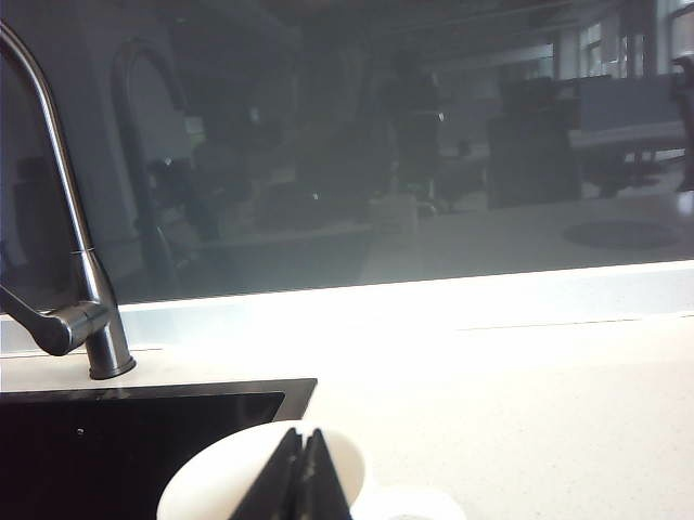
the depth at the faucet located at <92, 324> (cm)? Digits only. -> 51.6
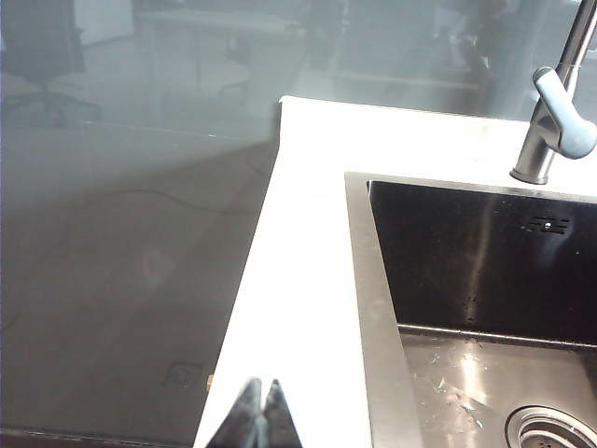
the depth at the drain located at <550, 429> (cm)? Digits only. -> 47.2
